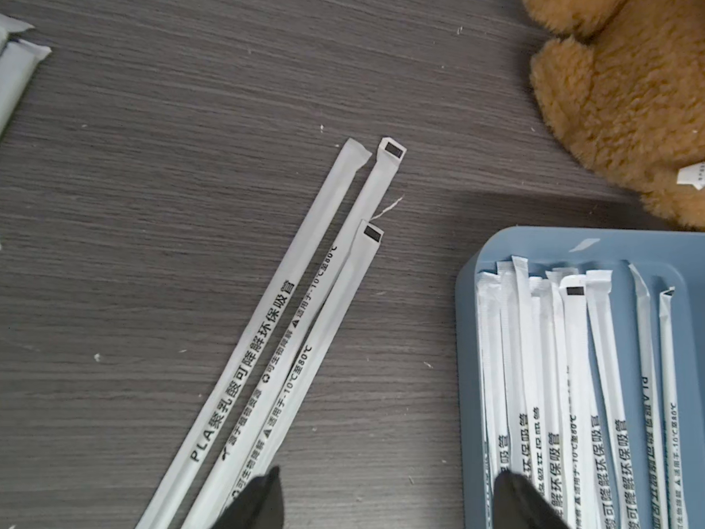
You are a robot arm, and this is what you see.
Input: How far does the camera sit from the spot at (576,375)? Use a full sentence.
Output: Looking through the camera, the spot at (576,375) is about 213 mm away.
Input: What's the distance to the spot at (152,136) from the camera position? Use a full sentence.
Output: Along the camera's viewing axis, the spot at (152,136) is 212 mm out.
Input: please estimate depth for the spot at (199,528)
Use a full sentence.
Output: Looking through the camera, the spot at (199,528) is about 180 mm away.
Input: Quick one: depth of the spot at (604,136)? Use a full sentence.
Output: By my estimate, the spot at (604,136) is 211 mm from the camera.
